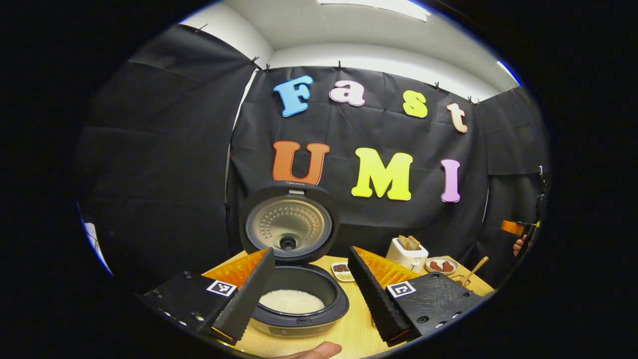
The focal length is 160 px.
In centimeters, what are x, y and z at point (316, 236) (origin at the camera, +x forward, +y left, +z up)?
(36.1, 0.3, -14.7)

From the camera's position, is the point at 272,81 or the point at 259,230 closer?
the point at 259,230

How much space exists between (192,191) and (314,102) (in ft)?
2.779

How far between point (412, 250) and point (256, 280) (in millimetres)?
589

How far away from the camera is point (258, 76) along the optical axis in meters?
0.815

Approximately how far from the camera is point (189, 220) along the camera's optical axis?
0.581 m

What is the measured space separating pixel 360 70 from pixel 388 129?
524 millimetres

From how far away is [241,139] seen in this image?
0.805 m

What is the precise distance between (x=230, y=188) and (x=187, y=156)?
1.090 feet

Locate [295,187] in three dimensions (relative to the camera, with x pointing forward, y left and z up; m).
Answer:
(0.293, 0.042, -0.011)

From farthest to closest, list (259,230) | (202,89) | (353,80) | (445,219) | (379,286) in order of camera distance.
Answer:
(353,80)
(445,219)
(202,89)
(259,230)
(379,286)

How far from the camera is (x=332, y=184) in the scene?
0.784m

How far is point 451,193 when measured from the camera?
67.3 cm

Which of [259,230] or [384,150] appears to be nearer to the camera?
[259,230]

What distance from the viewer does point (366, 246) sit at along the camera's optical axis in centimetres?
74.6

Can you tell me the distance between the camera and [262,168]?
802mm

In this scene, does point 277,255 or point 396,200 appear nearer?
point 277,255

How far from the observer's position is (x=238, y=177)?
810mm

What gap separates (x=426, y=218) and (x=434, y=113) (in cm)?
73.6

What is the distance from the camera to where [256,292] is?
8.0cm

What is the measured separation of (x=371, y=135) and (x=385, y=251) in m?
0.712

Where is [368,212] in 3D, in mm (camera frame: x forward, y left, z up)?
(760, -252, -176)

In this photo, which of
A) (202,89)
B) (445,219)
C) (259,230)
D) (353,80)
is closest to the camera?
(259,230)
